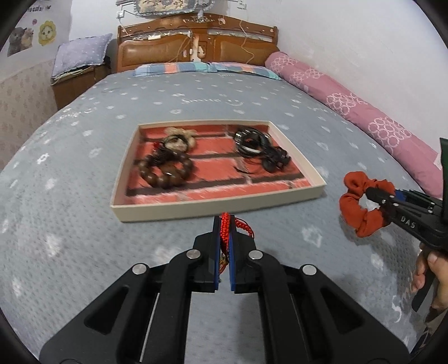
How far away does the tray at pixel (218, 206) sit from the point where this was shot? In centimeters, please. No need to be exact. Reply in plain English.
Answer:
The tray at pixel (218, 206) has a depth from the camera of 22 centimeters.
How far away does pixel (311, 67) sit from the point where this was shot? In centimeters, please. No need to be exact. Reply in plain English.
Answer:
Pixel (311, 67) has a depth from the camera of 113 centimeters.
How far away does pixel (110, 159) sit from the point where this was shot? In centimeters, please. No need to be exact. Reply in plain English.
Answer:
Pixel (110, 159) has a depth from the camera of 30 centimeters.
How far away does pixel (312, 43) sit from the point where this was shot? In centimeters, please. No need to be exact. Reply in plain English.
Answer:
Pixel (312, 43) has a depth from the camera of 104 centimeters.
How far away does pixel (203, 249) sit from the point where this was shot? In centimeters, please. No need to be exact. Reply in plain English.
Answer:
Pixel (203, 249) has a depth from the camera of 8 centimeters.
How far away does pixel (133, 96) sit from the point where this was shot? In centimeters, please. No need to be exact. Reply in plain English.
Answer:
Pixel (133, 96) has a depth from the camera of 63 centimeters.
